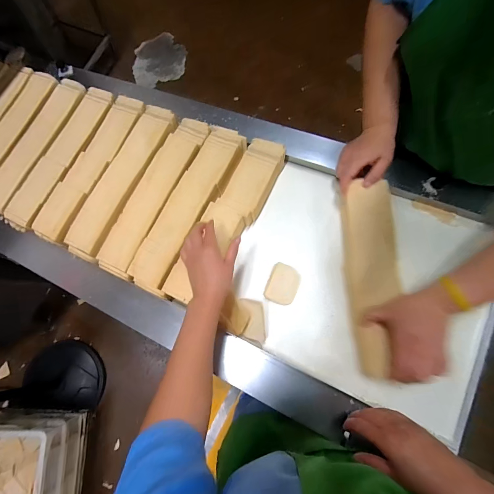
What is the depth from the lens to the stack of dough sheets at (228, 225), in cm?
57.6
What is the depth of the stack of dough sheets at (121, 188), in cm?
64.3
